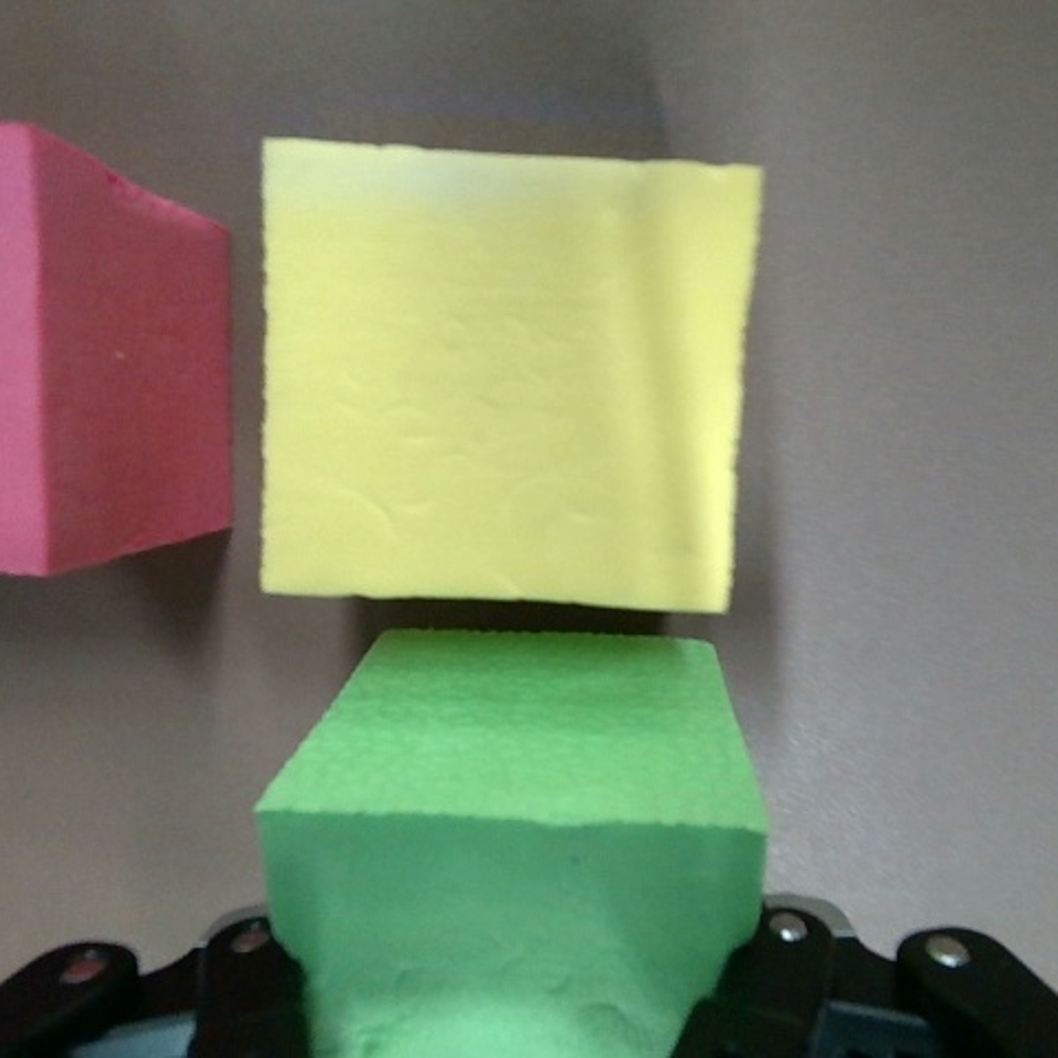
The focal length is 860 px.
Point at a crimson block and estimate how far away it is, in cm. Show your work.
Location: (42, 340)
Opposite edges: (60, 139), (60, 571)
Size in the image = 571 - 139 = 432 px
Actual size: about 5.7 cm
Depth = focal length * actual size / size in the image = 860 * 5.7 / 432 = 11.3 cm
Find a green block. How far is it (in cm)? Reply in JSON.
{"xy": [516, 847], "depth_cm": 9.6}
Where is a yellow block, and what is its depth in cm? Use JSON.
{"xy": [501, 375], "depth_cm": 10.8}
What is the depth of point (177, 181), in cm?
16.4
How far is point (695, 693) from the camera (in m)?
0.14
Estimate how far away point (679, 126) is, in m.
0.16
